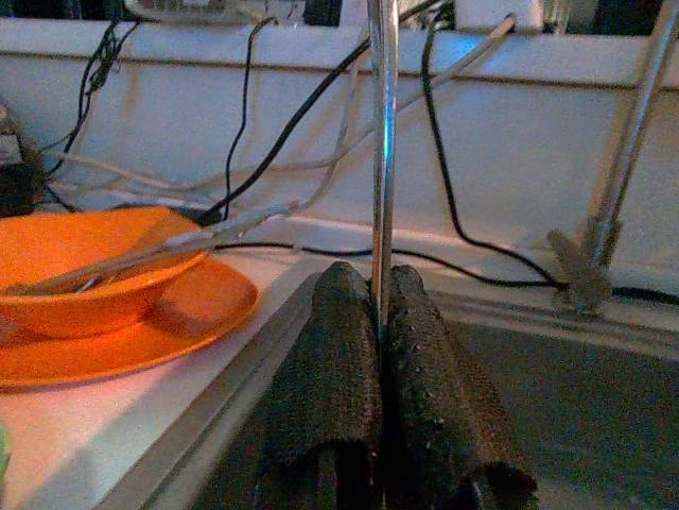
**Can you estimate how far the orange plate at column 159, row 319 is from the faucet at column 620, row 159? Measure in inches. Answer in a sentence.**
Measured point to point, the faucet at column 620, row 159 and the orange plate at column 159, row 319 are 15.2 in apart.

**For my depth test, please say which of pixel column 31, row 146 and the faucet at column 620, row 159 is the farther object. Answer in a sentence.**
Of pixel column 31, row 146 and the faucet at column 620, row 159, the more remote from the camera is pixel column 31, row 146.

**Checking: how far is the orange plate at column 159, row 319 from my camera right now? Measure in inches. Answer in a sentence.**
The camera sees the orange plate at column 159, row 319 at a depth of 12.7 in.

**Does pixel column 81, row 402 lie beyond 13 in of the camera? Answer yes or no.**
no

